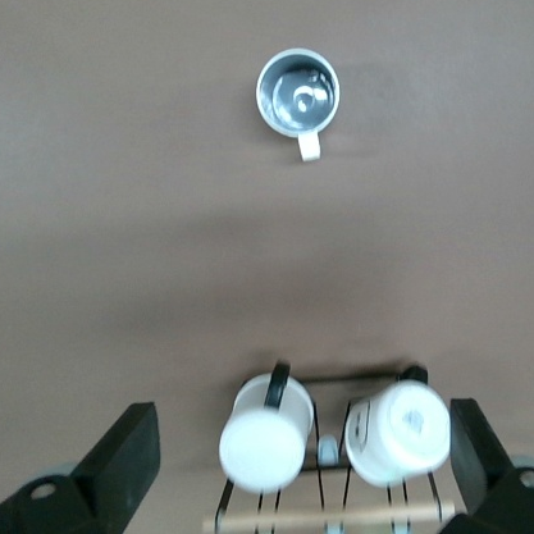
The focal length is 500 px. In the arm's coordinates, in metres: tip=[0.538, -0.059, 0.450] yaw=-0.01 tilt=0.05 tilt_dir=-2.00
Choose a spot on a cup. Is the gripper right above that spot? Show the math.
Cup: at (299, 86)
Going straight down, the gripper lands at: (332, 219)
Offset right in the image ≈ -0.035 m
Offset up in the image ≈ 0.154 m
Image right, in the arm's axes = (cos(yaw), sin(yaw)) = (cos(-0.01), sin(-0.01)) = (1.000, -0.010)
Image up, in the arm's axes = (-sin(yaw), cos(yaw)) = (0.010, 1.000)
Move = offset right * image right + offset up * image up = -0.035 * (1.000, -0.010) + 0.154 * (0.010, 1.000) = (-0.033, 0.154) m
New position = tip + move = (0.538, -0.059) + (-0.033, 0.154) = (0.505, 0.095) m
Distance to move = sqrt((-0.033)^2 + 0.154^2) = 0.157 m
Lined up (within 0.02 m)? 0.157 >= 0.02, so no
